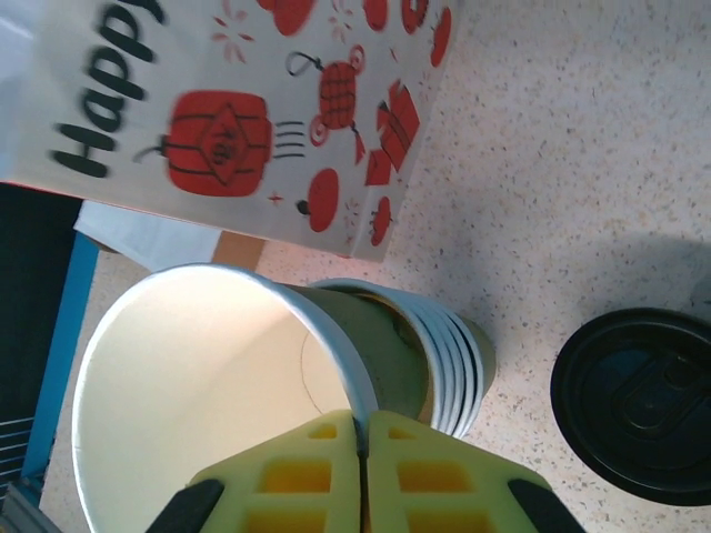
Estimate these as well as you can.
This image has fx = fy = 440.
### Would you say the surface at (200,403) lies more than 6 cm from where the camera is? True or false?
true

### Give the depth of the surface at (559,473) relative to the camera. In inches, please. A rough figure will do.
11

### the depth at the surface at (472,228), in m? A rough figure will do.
0.32

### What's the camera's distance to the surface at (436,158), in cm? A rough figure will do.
34

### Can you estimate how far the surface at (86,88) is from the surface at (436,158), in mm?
256

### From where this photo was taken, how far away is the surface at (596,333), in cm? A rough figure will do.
23

